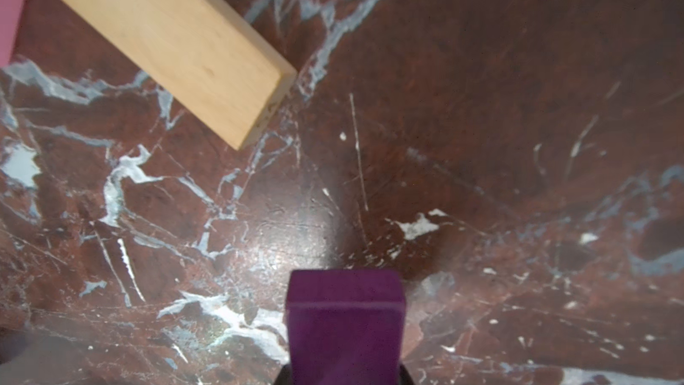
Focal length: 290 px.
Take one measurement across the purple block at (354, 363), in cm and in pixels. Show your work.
Physical size ≈ 2.7 cm
Edge pixels: (291, 363), (398, 363)
Size in the image = 398 − 291 = 107 px
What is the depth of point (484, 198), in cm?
9.0
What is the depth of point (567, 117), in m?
0.078
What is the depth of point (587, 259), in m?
0.093
